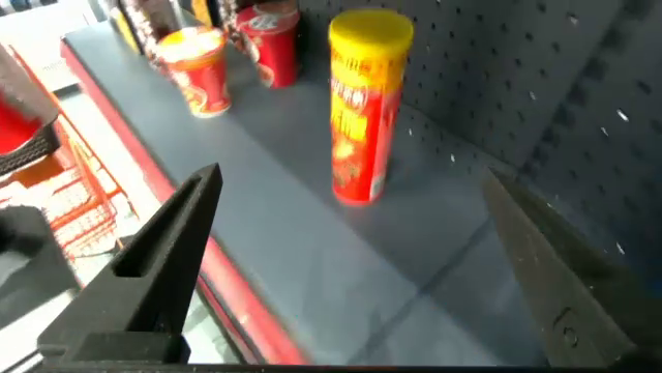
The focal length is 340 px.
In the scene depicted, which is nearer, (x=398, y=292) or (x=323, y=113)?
(x=398, y=292)

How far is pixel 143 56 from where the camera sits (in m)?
0.660

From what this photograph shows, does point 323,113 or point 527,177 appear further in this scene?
point 323,113

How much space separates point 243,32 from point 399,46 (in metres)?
0.322

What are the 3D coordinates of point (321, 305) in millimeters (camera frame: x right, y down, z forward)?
(-10, 120, 344)

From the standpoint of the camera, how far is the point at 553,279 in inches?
3.29

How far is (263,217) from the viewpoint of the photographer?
41.5 centimetres

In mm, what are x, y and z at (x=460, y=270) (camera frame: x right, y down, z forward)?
(139, 91, 366)

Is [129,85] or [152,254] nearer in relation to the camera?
[152,254]

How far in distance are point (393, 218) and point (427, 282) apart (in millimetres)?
85

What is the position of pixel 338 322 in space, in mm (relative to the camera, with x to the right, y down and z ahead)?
(8, 133, 332)

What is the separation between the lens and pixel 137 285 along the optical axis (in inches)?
2.94

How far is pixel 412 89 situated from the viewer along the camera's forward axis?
1.406 feet

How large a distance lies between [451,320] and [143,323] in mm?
322

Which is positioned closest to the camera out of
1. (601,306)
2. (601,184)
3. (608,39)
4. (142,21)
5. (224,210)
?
(601,306)

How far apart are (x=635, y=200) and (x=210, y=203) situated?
1.219 ft

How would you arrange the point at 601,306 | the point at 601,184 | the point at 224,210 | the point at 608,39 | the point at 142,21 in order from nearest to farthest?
the point at 601,306
the point at 608,39
the point at 601,184
the point at 224,210
the point at 142,21

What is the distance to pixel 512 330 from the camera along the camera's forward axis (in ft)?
1.074

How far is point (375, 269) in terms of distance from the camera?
367 mm

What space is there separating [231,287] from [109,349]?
0.330m

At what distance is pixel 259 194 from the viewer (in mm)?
438

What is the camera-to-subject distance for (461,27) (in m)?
0.337

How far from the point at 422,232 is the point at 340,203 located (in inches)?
4.06
